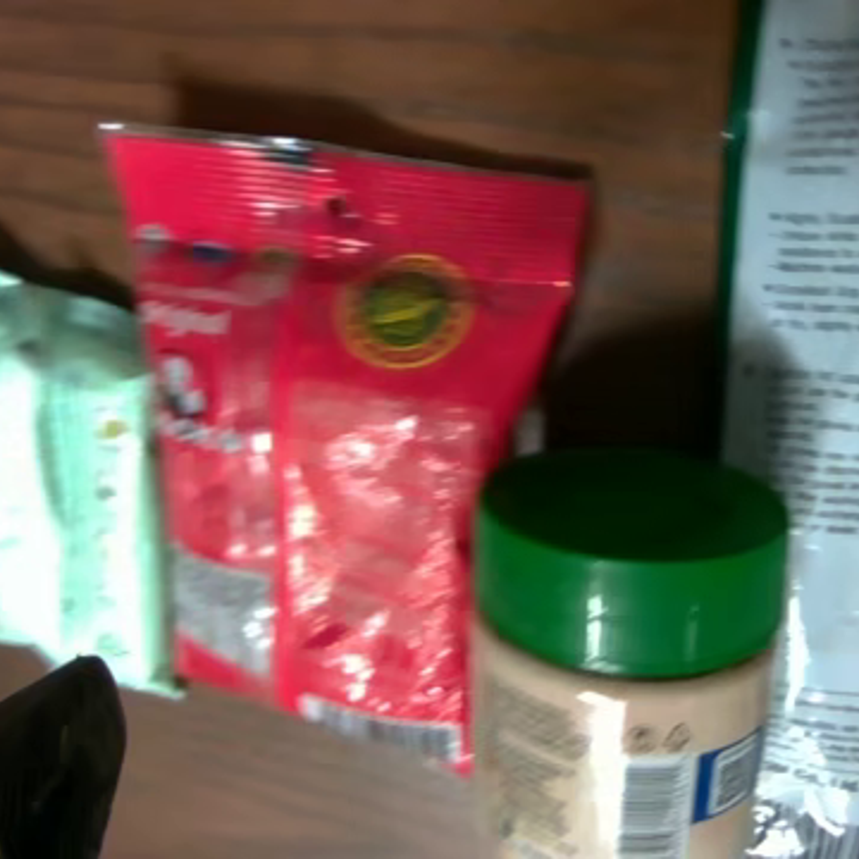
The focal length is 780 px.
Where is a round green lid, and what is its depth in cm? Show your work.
Pixel: (628, 535)
Opposite edges: (475, 553), (782, 573)
Size in pixels = √((782 − 475)² + (573 − 553)²) = 308 px
Real size ≈ 6.0 cm
Depth = focal length × real size / size in pixels = 780 × 6.0 / 308 = 15.2 cm
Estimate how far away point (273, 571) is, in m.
0.19
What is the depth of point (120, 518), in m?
0.21
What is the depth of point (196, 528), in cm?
19.9
